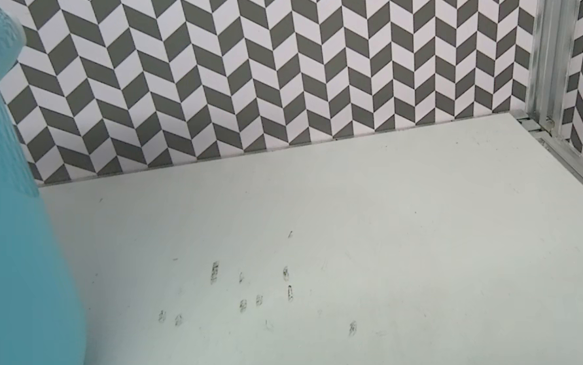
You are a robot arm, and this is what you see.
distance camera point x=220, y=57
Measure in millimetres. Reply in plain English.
Point x=220, y=57 lies at roughly 465 millimeters from the camera.
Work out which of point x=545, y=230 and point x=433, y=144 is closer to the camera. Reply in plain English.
Measured from the camera, the closer of point x=545, y=230 and point x=433, y=144 is point x=545, y=230.
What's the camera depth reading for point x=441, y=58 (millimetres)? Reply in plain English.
Measured from the camera, point x=441, y=58 is 466 millimeters away.
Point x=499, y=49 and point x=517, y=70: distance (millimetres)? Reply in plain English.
distance from point x=499, y=49 to point x=517, y=70 is roughly 36 millimeters
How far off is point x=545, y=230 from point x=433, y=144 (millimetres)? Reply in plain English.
The 3D distance between point x=433, y=144 and point x=545, y=230 comes to 150 millimeters.
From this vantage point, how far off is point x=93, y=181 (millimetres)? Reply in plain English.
As far as I can tell, point x=93, y=181 is 476 millimeters from the camera.
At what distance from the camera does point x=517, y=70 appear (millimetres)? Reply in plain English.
Point x=517, y=70 lies at roughly 474 millimeters from the camera.
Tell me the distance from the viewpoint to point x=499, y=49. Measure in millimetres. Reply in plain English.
From where the picture was taken, point x=499, y=49 is about 462 millimeters away.
